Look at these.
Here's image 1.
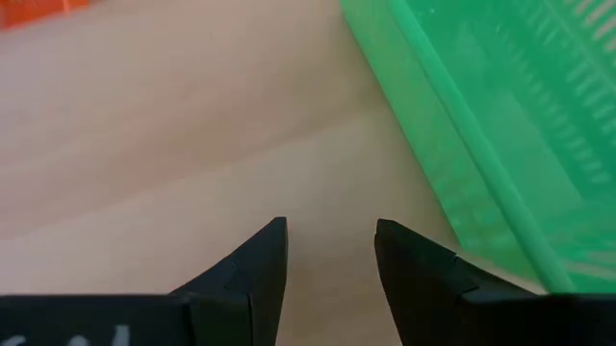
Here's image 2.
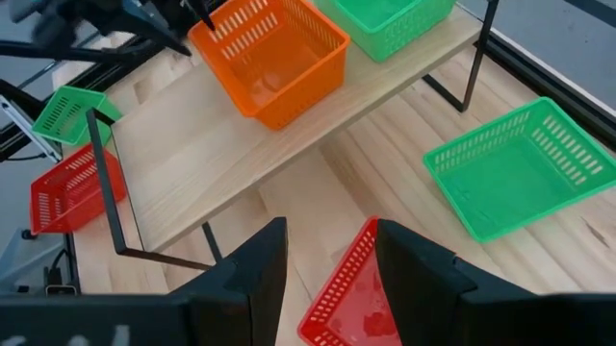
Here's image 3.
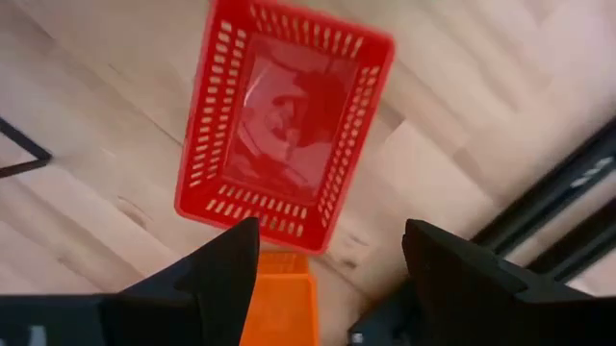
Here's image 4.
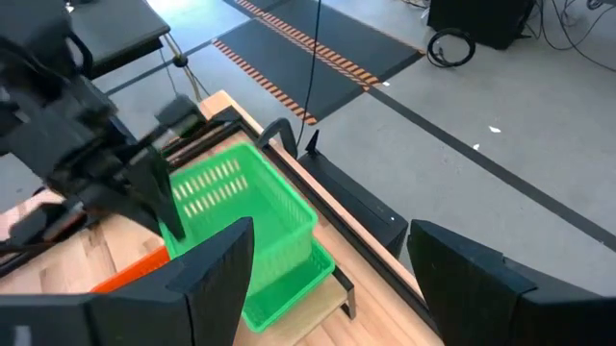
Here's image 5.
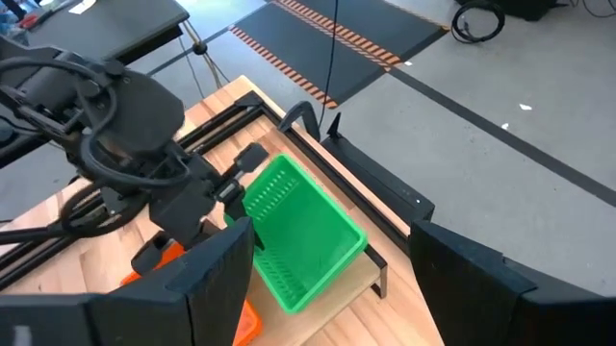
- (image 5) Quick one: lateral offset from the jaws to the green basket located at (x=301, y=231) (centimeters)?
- left by 1.7 cm
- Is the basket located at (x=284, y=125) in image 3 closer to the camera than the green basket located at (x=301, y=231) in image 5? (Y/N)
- Y
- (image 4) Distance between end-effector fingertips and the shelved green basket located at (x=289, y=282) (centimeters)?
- about 30.9 cm
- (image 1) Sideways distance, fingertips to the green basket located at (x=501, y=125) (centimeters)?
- right by 7.4 cm
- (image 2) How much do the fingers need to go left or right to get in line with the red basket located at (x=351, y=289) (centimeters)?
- right by 4.6 cm
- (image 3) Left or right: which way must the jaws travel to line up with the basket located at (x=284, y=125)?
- left
